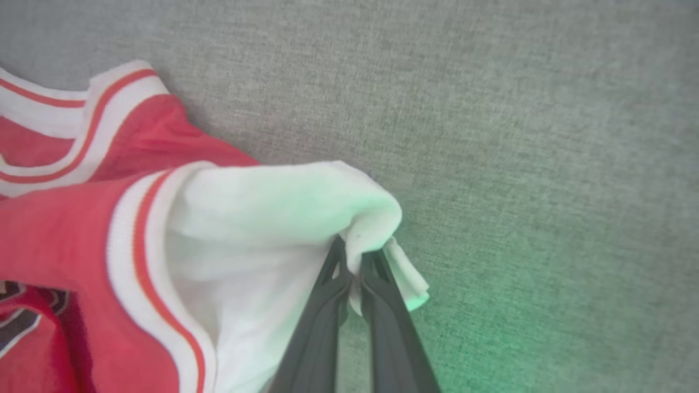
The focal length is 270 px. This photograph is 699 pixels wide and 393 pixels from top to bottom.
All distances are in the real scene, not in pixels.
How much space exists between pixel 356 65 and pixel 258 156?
54 mm

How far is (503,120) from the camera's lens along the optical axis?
0.095 meters

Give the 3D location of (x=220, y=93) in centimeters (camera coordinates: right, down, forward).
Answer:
(-5.5, -4.4, 11.6)

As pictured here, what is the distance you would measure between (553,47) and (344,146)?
0.081m

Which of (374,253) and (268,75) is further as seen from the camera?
(268,75)

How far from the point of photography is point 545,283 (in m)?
0.093

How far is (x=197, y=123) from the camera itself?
119 millimetres

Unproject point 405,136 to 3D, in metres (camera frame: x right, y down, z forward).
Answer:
(0.021, -0.022, 0.101)

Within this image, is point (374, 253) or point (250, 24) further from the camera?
point (250, 24)

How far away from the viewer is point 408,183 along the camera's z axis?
101 mm

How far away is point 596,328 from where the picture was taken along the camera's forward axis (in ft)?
0.296

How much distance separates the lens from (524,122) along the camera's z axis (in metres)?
0.093

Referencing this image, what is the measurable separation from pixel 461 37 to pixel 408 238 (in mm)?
76

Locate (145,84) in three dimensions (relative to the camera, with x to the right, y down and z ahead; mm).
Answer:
(-81, -44, 105)

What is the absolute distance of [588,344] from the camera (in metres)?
0.091

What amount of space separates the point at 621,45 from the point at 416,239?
0.097 metres

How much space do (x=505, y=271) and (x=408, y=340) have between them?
0.057 m

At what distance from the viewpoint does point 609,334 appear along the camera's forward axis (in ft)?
0.294

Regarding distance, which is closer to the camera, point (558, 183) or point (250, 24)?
point (558, 183)

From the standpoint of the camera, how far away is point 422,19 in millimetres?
100
